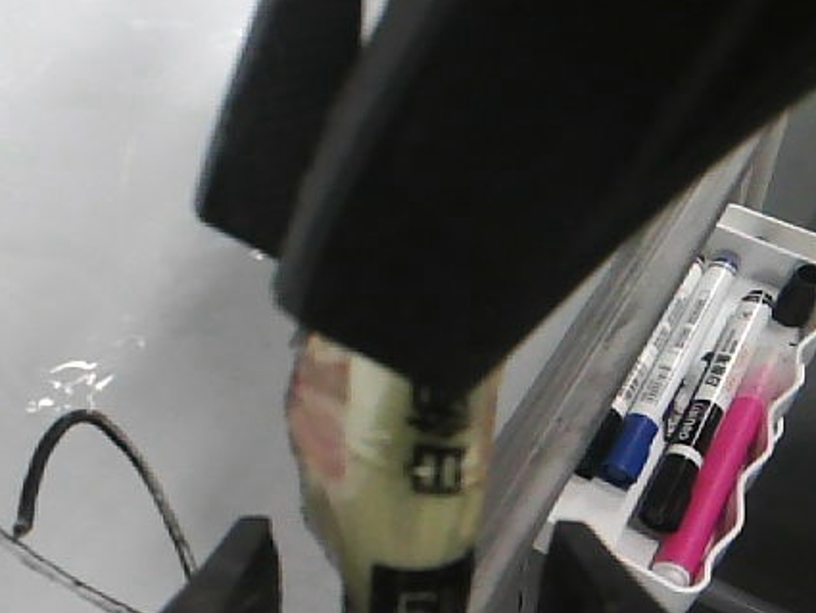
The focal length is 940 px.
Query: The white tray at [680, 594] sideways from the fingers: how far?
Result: Right by 4.1 in.
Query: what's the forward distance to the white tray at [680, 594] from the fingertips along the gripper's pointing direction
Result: 7.8 in.
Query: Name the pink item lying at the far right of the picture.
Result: a pink marker or pen
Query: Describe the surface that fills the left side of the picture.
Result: a glossy, light grey-white surface, like a whiteboard
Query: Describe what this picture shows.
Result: A close-up from a gripper camera shows large black parts above a yellowish object with dark printing, in front of a glossy whitish surface with a dark curved line on it, with a white tray of markers on the right.
